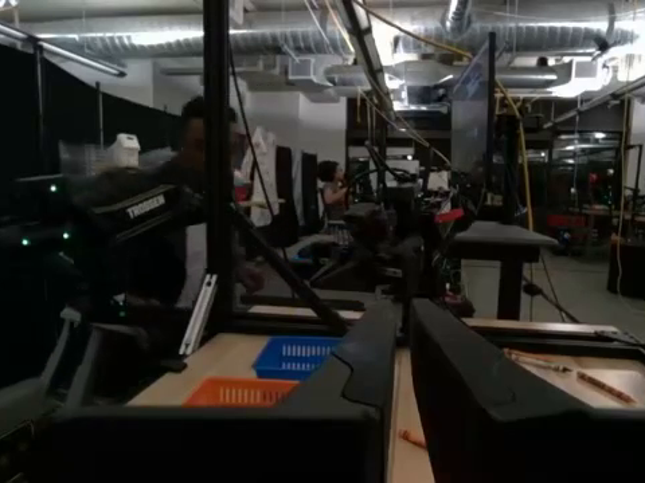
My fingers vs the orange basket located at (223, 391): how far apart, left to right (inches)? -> left: 6.4 in
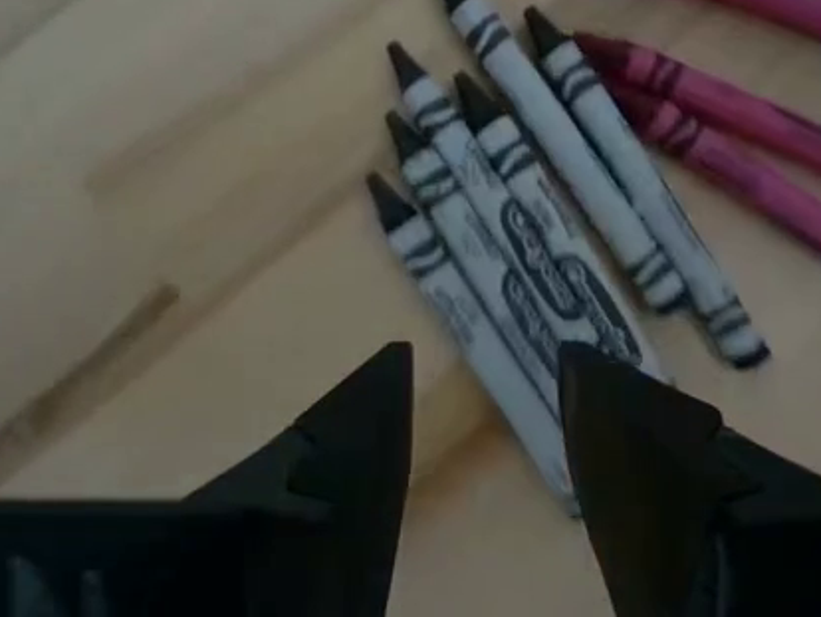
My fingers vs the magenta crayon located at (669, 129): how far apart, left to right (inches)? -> right: 1.6 in
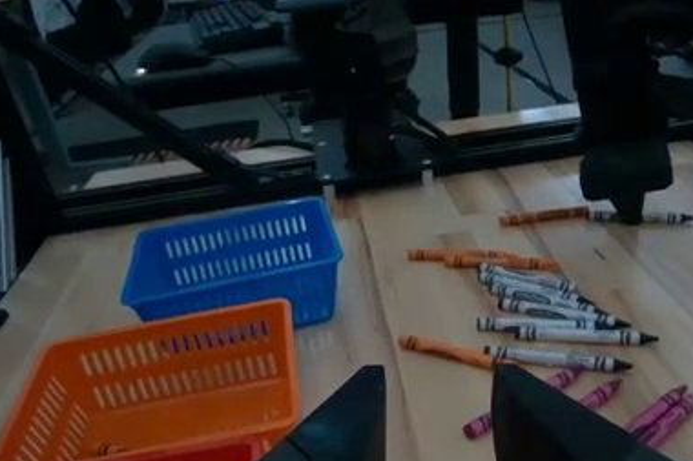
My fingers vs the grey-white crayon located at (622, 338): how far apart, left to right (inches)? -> right: 5.9 in
